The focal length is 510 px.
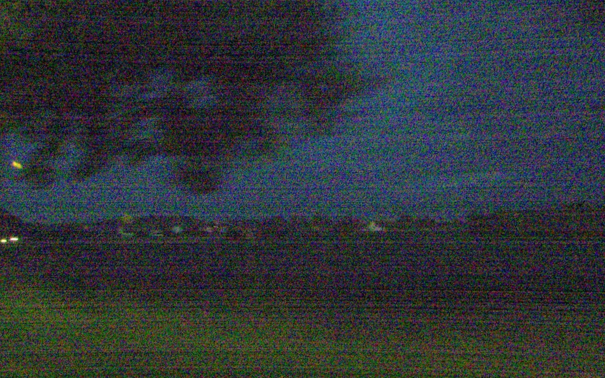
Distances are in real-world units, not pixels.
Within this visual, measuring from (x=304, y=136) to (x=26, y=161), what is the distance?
658 cm

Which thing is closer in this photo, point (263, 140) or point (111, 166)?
point (263, 140)

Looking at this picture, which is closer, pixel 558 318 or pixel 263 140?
pixel 263 140

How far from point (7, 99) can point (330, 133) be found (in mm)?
4188

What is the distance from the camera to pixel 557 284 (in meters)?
31.6

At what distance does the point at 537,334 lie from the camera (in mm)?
15188

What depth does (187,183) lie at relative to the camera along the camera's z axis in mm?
8908

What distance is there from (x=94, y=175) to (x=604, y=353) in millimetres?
12786

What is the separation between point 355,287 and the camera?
27.4m

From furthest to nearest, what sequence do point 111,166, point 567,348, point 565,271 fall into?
point 565,271 > point 567,348 > point 111,166

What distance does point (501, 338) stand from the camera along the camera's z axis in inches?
578

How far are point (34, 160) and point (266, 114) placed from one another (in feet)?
19.0

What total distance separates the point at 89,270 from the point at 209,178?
32.7 metres

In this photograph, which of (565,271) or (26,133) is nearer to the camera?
(26,133)

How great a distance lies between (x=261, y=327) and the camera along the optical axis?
1394 centimetres

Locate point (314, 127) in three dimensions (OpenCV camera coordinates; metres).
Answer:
(0.14, -0.75, 6.67)

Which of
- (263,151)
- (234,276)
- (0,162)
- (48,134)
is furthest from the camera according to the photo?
(234,276)

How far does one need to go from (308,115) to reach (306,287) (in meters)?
21.0

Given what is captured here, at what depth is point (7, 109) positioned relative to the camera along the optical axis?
6222 millimetres

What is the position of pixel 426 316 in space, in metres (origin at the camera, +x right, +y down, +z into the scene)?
(4.24, 4.24, 17.78)

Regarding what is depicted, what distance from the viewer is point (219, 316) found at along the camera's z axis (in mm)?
17329

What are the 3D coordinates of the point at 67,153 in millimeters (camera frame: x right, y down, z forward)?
(-4946, -737, 10212)

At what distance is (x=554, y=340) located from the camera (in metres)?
14.2
